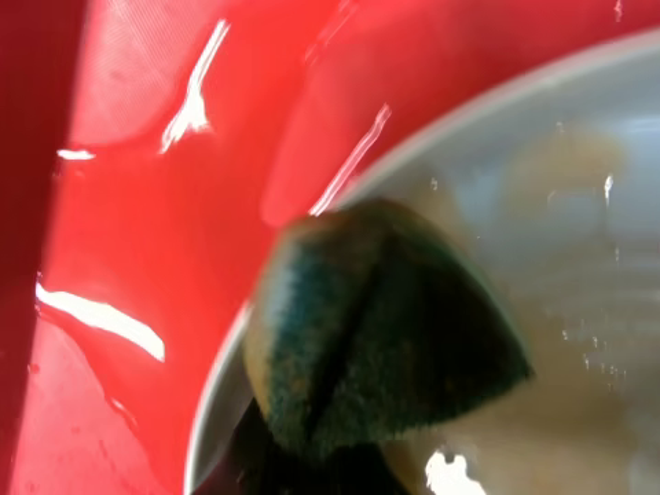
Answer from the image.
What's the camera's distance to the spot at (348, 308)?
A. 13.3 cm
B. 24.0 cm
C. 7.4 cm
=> C. 7.4 cm
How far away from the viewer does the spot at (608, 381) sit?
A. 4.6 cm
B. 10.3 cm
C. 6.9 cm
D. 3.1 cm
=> B. 10.3 cm
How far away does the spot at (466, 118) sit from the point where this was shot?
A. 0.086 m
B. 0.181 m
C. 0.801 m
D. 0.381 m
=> A. 0.086 m
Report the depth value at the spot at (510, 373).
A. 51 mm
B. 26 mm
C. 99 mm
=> C. 99 mm
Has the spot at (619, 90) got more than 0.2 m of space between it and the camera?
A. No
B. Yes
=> A. No
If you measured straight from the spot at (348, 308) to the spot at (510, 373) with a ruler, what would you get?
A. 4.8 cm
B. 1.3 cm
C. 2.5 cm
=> A. 4.8 cm
